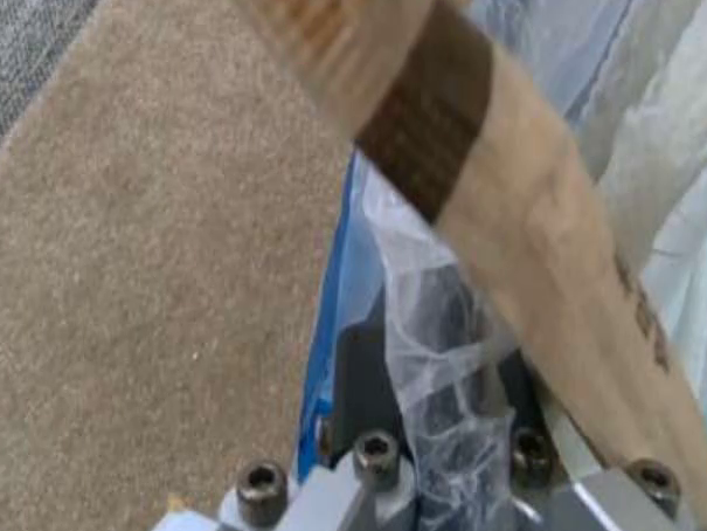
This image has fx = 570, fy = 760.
is the spot at 69,514 further away than 0.2 m from cam
Answer yes or no.
yes
What is the distance between the spot at 69,514 and the spot at 187,122, measured point to point?
0.200 m
Depth to the spot at 35,409, please.
0.308 m
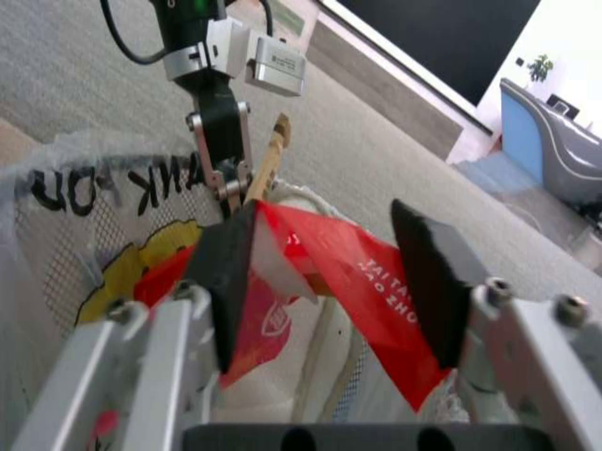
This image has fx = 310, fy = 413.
is the spot at 545,117 further away than 9 m from cam
Answer yes or no.
no
What is the distance between the spot at 212,212 and the spot at 174,186, measured point to point?
0.033 m
Depth to the spot at 212,212, please.
0.239 m
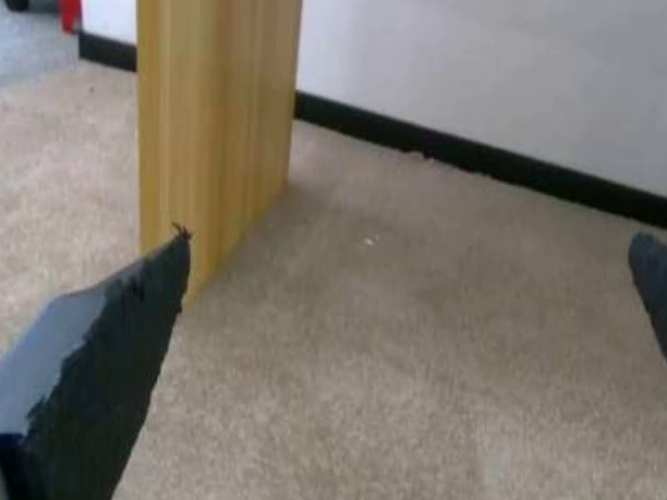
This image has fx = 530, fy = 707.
is the spot at 180,444 further away than 0.28 m from cam
Answer yes or no.
yes
What is the distance between the spot at 607,147 and the spot at 532,446, measured point to point?
0.663 m
Depth to the spot at 237,229, please.
0.751 m
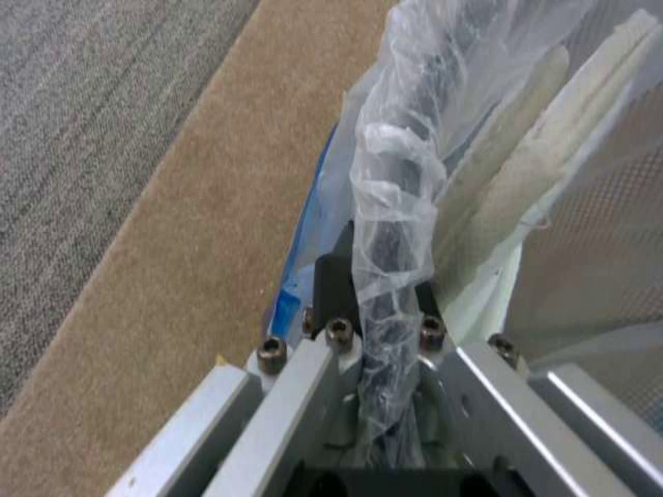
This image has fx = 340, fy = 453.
is the spot at 77,471 further away than 0.54 m from cam
Answer yes or no.
no
What is the distance between the spot at 126,108 and the spot at 215,130, measured point to point?
0.112 m
Depth to the spot at 215,130, please.
0.423 m
